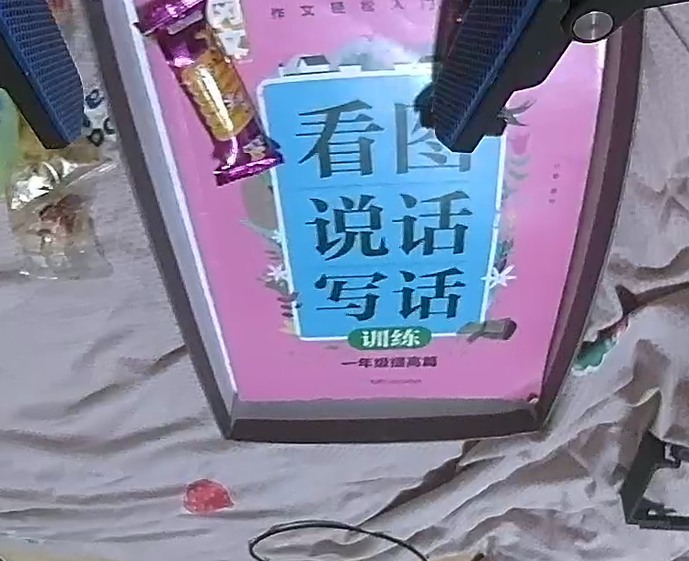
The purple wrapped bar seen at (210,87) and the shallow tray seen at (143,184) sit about 6.1 cm from each other.
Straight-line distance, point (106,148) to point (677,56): 29.0 cm.
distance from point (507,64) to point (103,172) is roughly 23.7 cm
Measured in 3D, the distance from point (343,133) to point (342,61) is 3.6 cm.
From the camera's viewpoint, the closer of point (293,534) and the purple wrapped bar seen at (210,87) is the purple wrapped bar seen at (210,87).
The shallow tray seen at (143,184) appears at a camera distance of 25.4 cm.
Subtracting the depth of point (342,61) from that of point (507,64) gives -14.8 cm.
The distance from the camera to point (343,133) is 26.1 cm.
